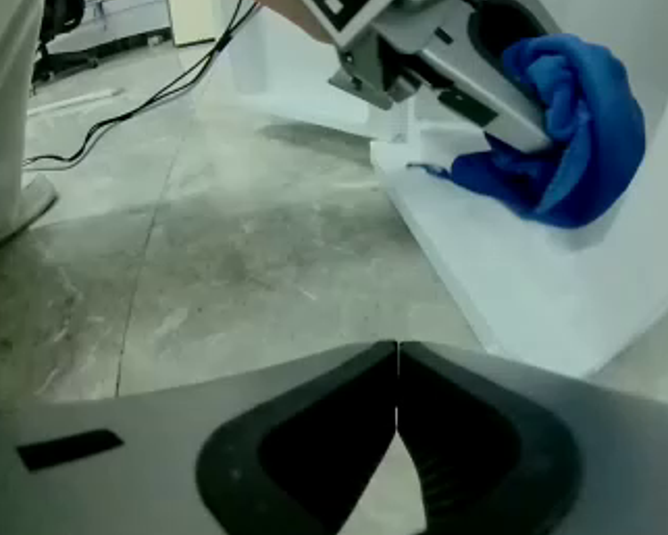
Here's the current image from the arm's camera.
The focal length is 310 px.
Query: how much further is the spot at (294,275) than the spot at (425,321) from the cam
Result: By about 4.7 cm.
Query: In this picture, how far from the camera is the cloth at (573,136)?
Result: The camera is 12.8 cm from the cloth at (573,136).
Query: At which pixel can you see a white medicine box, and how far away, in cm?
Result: I can't spot any white medicine box.
Query: Which one is farther, camera-wise: the spot at (410,475) or the spot at (390,323)?
Result: Farther: the spot at (390,323)
